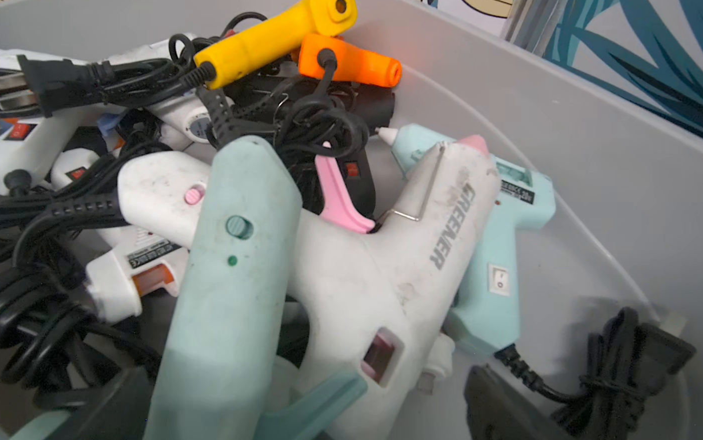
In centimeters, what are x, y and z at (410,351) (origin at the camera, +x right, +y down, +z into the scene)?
(2.1, 4.5, 13.4)

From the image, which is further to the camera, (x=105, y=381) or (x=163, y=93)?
(x=163, y=93)

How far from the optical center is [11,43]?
223mm

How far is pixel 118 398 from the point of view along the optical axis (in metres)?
0.078

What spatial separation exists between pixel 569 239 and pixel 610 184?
4.0 centimetres

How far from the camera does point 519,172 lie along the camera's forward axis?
8.98 inches

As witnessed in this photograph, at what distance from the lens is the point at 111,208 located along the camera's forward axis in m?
0.131

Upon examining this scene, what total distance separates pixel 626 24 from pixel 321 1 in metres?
0.307

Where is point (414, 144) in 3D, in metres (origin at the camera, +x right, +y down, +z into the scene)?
(0.039, -0.047, 0.226)

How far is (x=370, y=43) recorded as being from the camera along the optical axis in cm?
30.0

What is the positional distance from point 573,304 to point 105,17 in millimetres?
411

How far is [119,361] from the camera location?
0.145m

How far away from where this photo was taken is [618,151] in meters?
0.202

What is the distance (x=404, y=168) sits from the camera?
230 mm

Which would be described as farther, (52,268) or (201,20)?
(201,20)

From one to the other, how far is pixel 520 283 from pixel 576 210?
55 millimetres

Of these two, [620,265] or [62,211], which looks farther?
[620,265]
